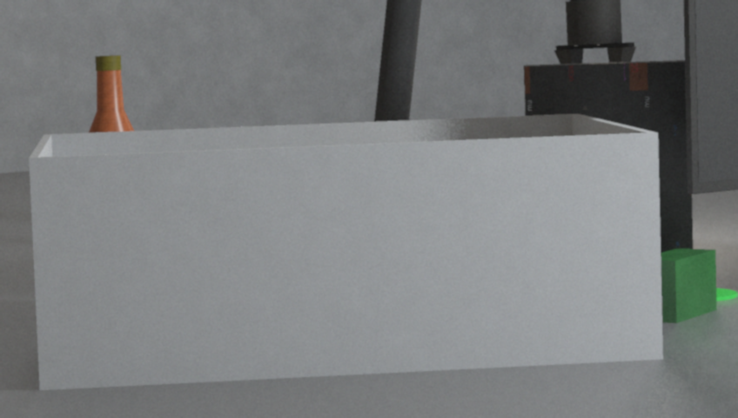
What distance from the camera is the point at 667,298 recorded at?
2.49 meters

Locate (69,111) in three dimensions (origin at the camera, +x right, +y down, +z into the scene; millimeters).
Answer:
(-675, -218, 5214)

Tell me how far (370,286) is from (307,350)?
0.09 m

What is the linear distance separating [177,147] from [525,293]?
1.714ft

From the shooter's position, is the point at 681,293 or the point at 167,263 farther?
the point at 681,293

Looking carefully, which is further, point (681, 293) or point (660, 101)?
point (660, 101)

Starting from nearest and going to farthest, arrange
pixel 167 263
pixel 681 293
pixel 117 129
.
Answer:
pixel 167 263 → pixel 681 293 → pixel 117 129

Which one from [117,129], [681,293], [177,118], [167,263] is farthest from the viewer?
[177,118]

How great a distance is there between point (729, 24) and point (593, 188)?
1.162 feet

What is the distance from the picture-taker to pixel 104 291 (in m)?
2.19

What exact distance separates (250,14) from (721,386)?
11.362 ft

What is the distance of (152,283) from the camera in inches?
86.23

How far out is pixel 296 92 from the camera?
5.52 meters

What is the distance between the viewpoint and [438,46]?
5.72 metres

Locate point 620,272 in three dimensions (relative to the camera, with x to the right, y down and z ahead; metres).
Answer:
(0.243, 0.061, 2.236)

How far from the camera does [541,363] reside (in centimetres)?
223.6

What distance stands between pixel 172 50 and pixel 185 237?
10.457 feet

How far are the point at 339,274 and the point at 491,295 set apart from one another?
148 mm

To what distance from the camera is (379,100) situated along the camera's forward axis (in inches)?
120.75

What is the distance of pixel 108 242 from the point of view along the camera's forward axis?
2183 millimetres

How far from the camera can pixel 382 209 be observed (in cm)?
220.7

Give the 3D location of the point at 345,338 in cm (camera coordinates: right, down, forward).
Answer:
(-2.2, 12.4, 221.4)

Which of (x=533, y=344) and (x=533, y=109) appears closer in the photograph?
(x=533, y=344)
